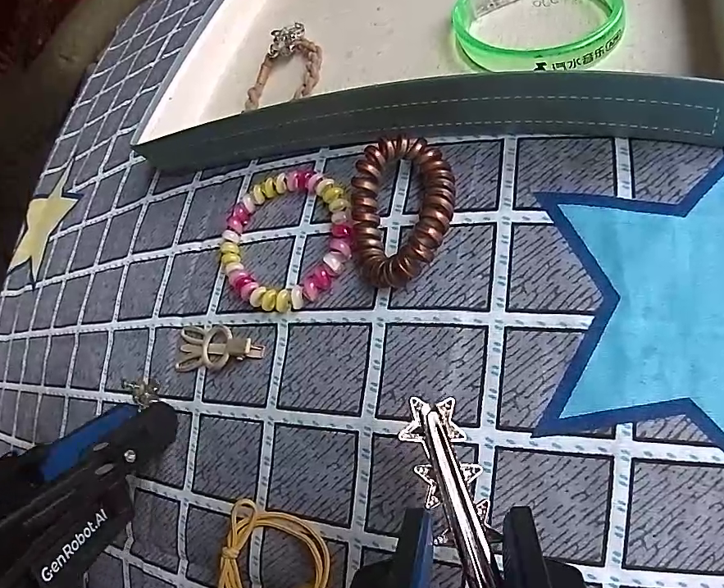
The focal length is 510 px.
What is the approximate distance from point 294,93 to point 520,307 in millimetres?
164

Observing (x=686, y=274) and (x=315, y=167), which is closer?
(x=686, y=274)

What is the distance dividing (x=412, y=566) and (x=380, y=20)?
0.260m

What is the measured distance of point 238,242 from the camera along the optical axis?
231mm

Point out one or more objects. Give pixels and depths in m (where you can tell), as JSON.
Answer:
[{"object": "blue star", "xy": [708, 313], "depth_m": 0.131}, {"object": "silver star hair clip", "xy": [445, 462], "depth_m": 0.118}, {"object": "yellow hair tie", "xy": [271, 567]}]

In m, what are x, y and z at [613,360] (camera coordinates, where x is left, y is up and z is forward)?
(-0.077, -0.019, 0.140)

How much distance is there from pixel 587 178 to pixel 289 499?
0.160m

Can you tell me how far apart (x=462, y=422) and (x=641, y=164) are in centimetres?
11.3

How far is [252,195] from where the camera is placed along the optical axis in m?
0.230

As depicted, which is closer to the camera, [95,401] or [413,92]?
[413,92]

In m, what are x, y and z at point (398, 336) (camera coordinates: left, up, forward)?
(-0.013, -0.015, 0.177)

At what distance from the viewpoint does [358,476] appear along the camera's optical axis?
16.6cm

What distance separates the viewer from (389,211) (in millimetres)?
200

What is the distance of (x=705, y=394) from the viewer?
0.404 feet

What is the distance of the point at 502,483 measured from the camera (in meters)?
0.143

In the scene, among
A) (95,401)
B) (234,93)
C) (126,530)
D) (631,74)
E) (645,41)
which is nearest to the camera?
(631,74)

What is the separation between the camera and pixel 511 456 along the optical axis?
0.145 meters

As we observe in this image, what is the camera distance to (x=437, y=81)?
16.9 centimetres
